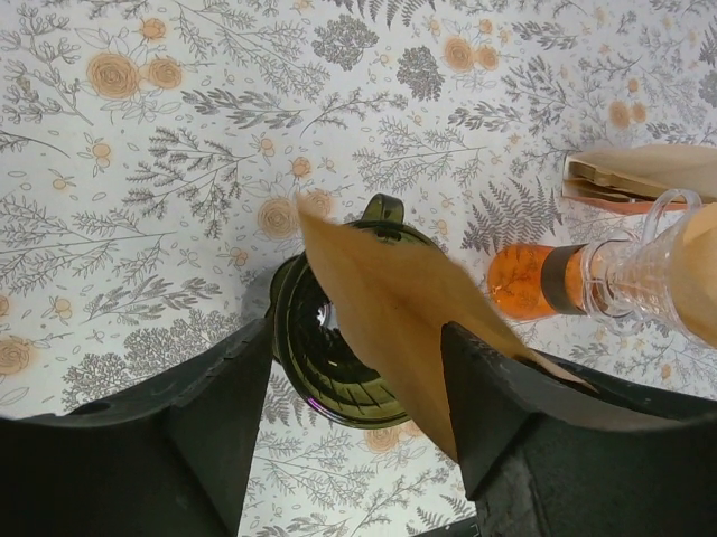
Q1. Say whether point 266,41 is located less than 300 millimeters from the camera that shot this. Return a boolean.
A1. false

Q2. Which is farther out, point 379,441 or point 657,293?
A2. point 379,441

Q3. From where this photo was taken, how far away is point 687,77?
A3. 652 millimeters

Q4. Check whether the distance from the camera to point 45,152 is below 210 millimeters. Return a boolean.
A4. false

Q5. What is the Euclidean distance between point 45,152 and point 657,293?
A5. 486 millimeters

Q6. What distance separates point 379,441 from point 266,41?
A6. 409 millimeters

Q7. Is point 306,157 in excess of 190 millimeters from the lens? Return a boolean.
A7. true

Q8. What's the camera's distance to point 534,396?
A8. 81 millimeters

